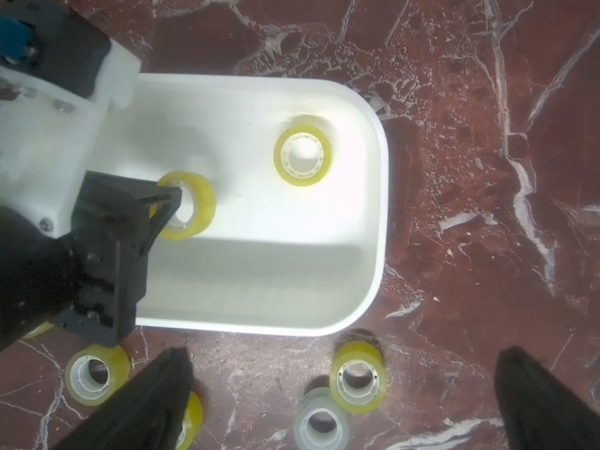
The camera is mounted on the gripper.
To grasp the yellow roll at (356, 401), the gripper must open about 4.7 cm.
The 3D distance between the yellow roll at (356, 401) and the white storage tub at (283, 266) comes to 12.1 cm.
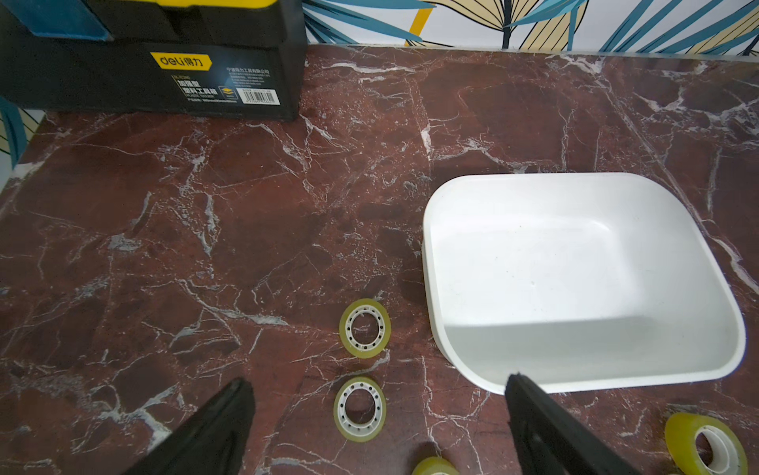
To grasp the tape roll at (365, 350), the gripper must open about 4.6 cm.
